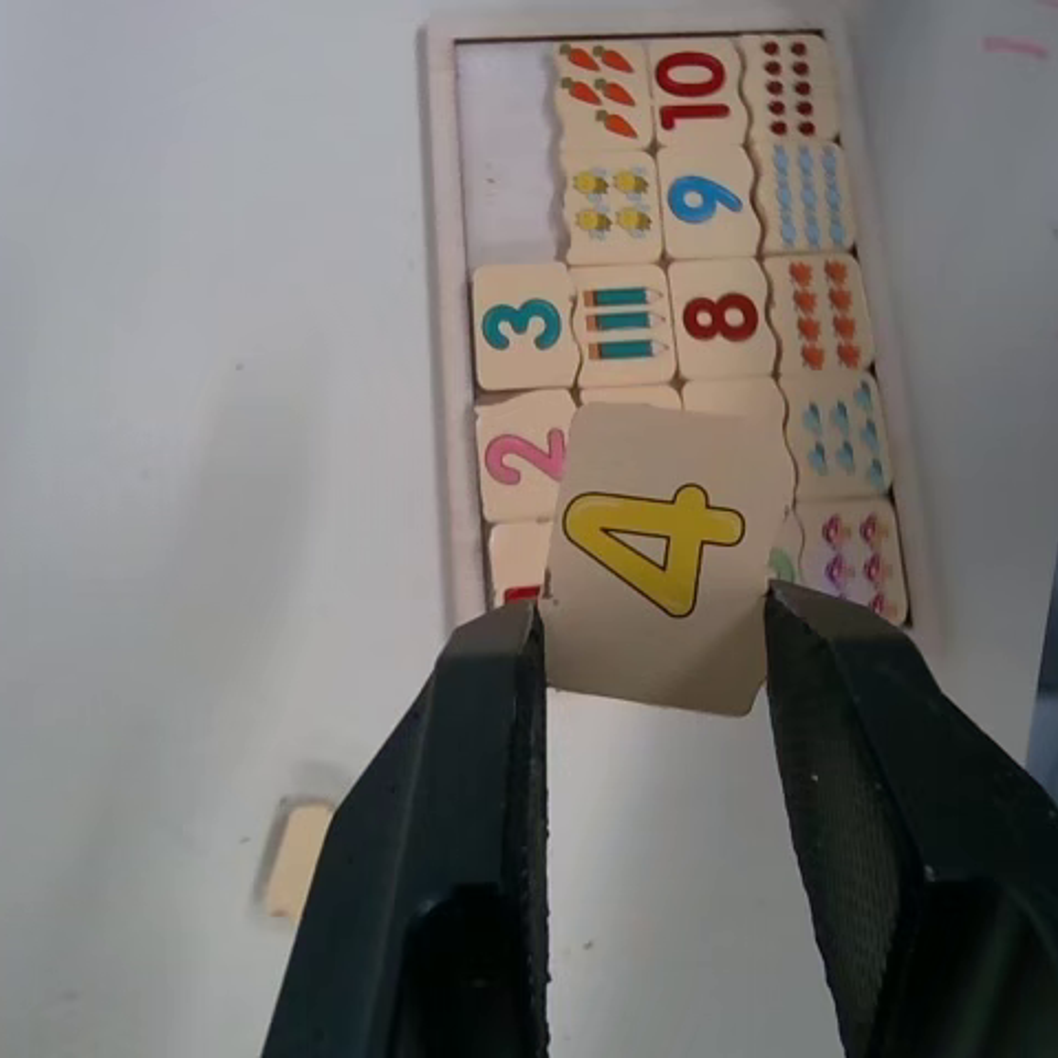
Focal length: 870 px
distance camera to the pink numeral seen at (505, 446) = 9 in.
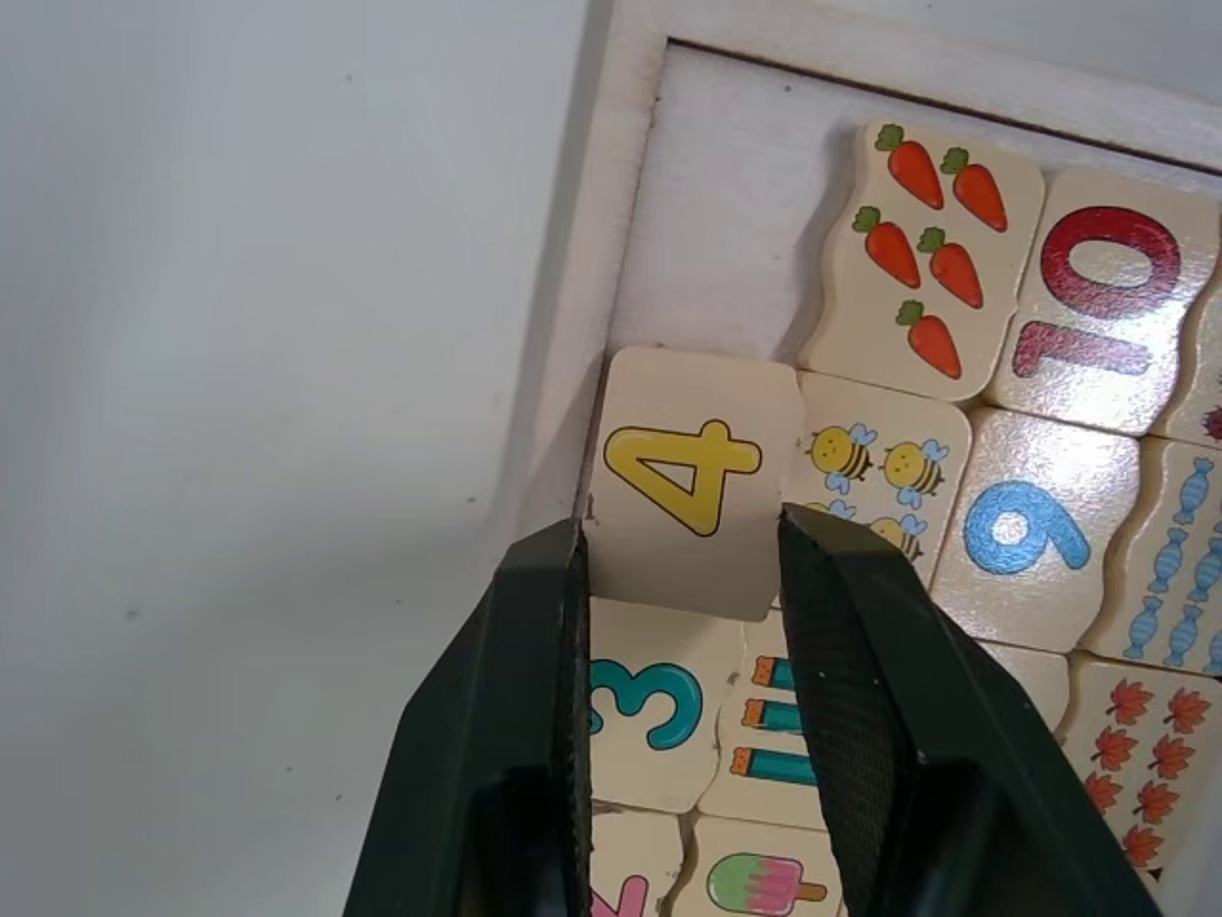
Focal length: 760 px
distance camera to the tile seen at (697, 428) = 4 in.
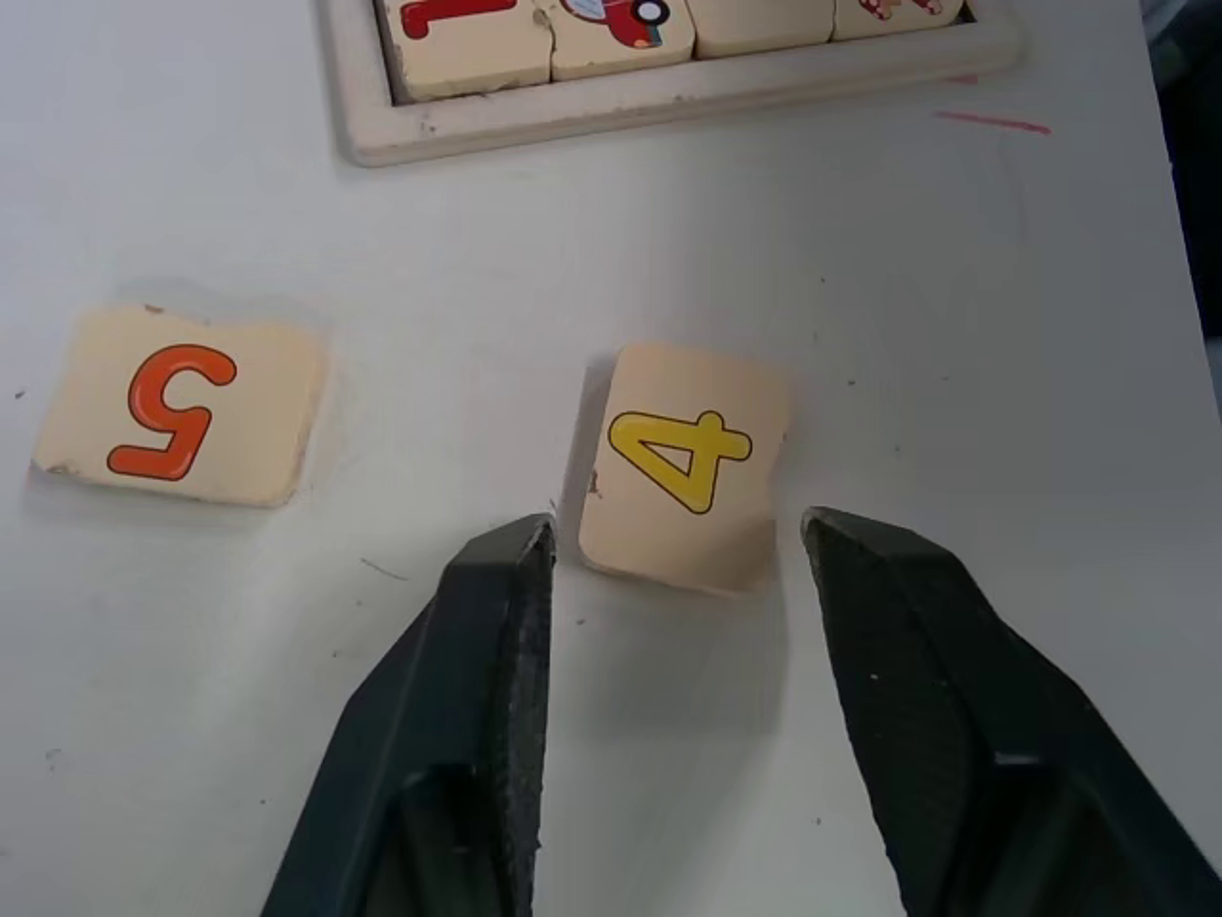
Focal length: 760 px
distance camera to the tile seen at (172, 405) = 4 in.
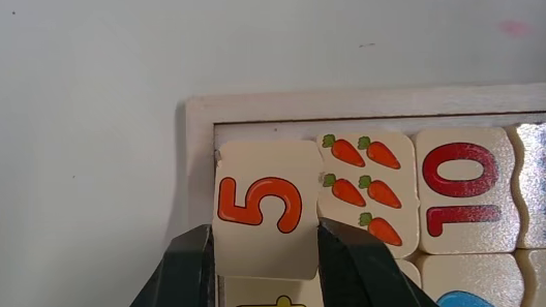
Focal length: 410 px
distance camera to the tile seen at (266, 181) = 4 in.
